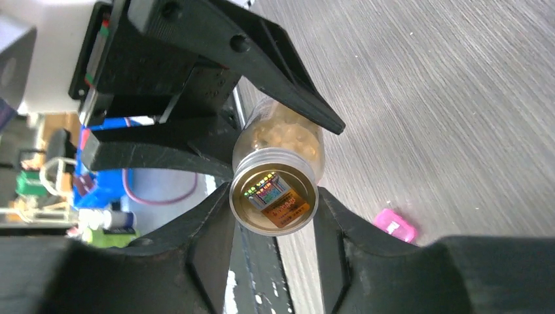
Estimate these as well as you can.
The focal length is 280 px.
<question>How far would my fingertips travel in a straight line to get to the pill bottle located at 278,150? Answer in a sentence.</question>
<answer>The separation between the fingertips and the pill bottle located at 278,150 measures 30 millimetres.</answer>
